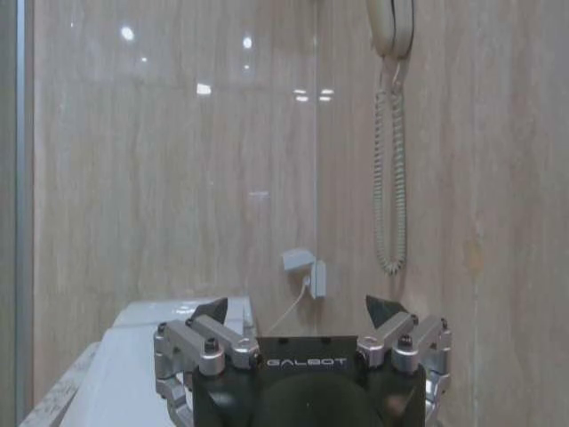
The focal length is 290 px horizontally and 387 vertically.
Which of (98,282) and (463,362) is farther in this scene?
(98,282)

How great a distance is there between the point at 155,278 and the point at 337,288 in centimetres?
64.0

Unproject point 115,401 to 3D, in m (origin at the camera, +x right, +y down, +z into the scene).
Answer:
(-0.380, 0.303, 0.620)

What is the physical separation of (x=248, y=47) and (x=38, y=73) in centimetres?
75.0

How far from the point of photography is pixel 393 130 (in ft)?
1.641

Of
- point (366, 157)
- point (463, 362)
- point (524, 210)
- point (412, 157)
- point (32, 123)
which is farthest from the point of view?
point (32, 123)

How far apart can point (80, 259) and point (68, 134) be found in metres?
0.337

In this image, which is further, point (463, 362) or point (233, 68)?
point (233, 68)

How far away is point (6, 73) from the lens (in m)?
0.944

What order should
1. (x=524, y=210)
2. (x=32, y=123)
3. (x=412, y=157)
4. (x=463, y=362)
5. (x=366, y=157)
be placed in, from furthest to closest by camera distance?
(x=32, y=123) → (x=366, y=157) → (x=412, y=157) → (x=463, y=362) → (x=524, y=210)

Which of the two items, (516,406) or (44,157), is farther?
(44,157)

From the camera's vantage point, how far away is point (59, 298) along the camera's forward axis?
977 mm

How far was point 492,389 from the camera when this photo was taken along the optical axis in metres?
0.309

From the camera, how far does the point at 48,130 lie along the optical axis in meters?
1.014

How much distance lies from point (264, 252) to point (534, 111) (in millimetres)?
874

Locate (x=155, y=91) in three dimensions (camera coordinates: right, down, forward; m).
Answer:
(-0.496, -0.347, 1.059)

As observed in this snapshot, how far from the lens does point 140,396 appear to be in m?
0.629

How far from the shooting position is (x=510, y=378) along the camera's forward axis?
0.938 feet

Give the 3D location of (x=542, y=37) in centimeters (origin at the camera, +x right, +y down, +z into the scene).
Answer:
(23.0, -12.1, 26.2)

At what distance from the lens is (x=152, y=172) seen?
3.411 feet

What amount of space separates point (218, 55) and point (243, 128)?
8.96 inches

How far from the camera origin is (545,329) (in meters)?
0.253

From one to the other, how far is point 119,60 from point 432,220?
3.683ft
